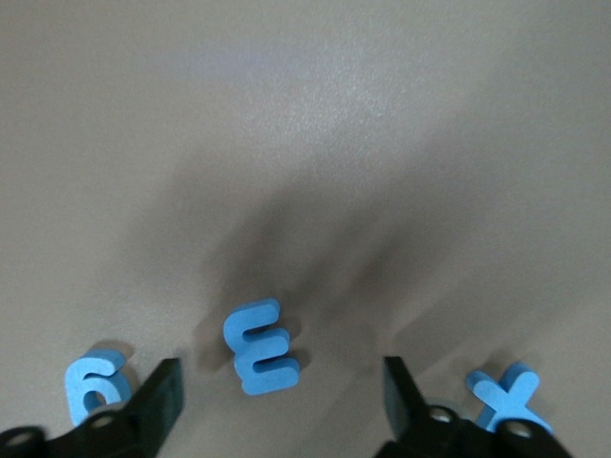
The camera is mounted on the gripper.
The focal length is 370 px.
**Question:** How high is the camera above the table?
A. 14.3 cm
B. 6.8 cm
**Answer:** A

